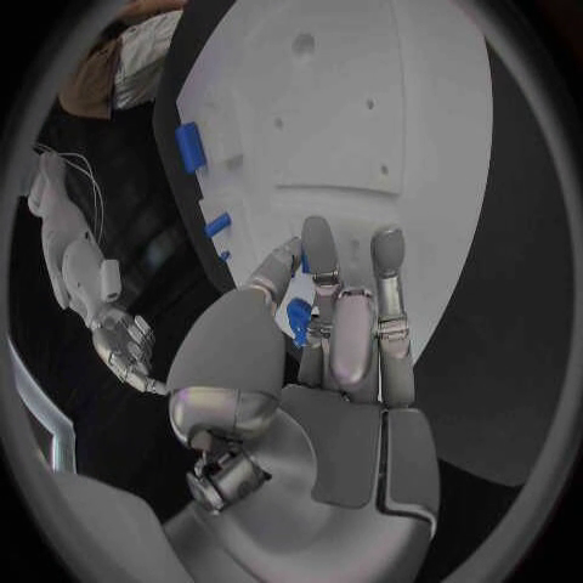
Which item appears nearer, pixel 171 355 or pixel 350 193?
pixel 350 193

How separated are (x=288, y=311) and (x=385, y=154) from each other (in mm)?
187

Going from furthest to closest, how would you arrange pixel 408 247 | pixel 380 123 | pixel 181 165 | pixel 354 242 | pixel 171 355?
pixel 171 355
pixel 181 165
pixel 354 242
pixel 408 247
pixel 380 123

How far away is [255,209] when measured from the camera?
187 mm

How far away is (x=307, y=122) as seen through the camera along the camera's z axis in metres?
0.09

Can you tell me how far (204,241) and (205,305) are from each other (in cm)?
82.1

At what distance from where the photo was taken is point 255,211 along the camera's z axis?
7.45 inches

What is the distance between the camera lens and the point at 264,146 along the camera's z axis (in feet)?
0.43

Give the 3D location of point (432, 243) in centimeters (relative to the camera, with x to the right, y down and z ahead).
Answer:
(8.9, -2.5, 8.4)

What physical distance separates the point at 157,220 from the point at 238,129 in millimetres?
753

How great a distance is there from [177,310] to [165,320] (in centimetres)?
14.1

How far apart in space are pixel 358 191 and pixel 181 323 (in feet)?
4.42

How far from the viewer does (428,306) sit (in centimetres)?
10.5

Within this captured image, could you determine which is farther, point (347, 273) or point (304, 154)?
point (347, 273)

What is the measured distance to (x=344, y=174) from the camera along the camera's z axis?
0.10 meters

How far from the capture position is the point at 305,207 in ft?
0.46

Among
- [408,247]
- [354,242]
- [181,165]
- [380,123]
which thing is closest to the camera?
[380,123]

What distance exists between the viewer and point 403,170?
0.08 metres

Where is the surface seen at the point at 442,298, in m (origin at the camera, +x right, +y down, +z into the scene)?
(0.108, 0.004, 0.094)

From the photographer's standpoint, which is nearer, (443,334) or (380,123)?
(380,123)

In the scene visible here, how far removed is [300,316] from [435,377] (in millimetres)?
171

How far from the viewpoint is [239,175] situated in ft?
0.57

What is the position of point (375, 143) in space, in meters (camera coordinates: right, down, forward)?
(0.047, -0.069, 0.077)
